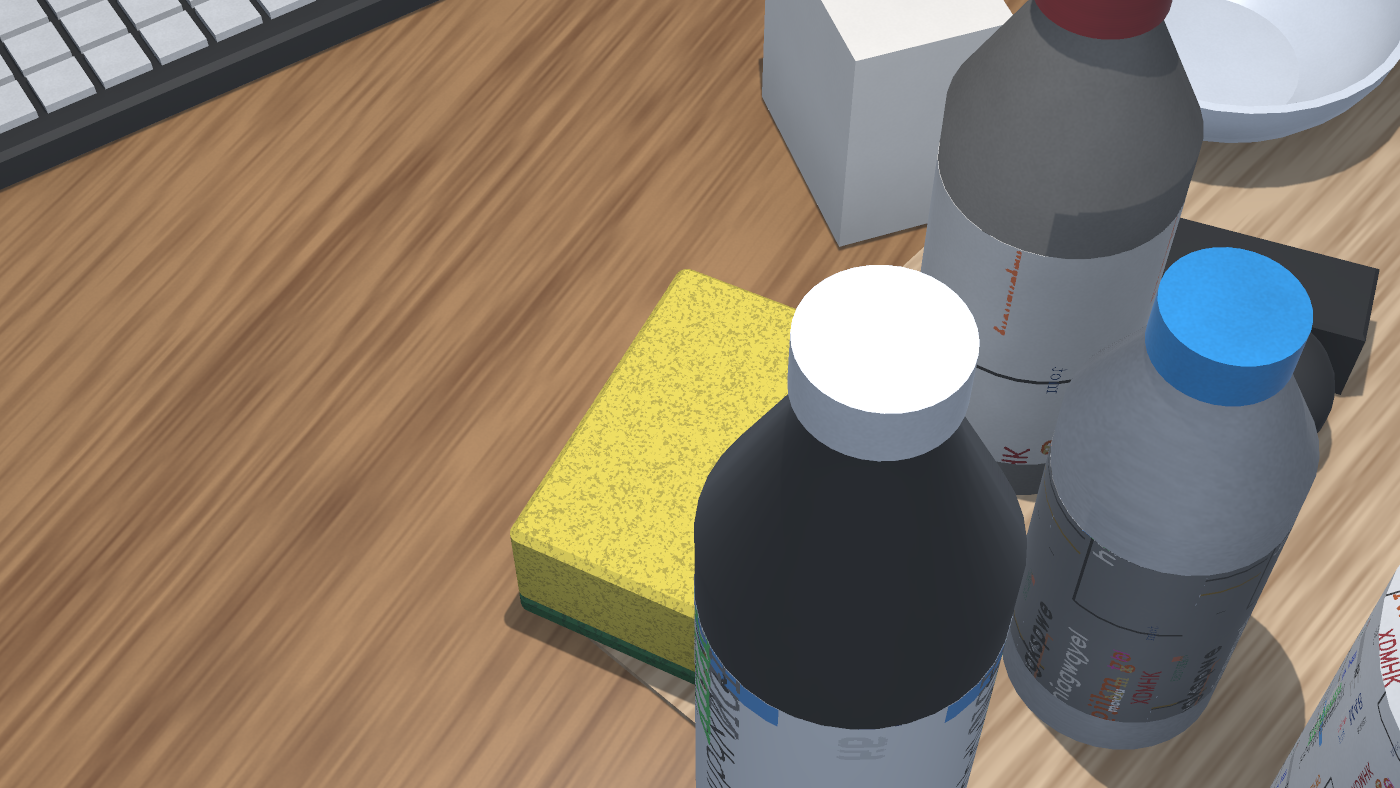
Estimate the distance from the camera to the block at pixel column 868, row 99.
51.1 centimeters
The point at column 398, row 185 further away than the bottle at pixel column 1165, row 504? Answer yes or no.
yes
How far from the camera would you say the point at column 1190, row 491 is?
37.8 centimeters
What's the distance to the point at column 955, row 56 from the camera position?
50.9 centimeters
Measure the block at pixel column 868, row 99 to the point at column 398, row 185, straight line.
15.5 centimeters
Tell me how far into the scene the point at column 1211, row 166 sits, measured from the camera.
57.7 centimeters
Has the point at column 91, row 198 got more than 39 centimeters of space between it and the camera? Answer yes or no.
yes
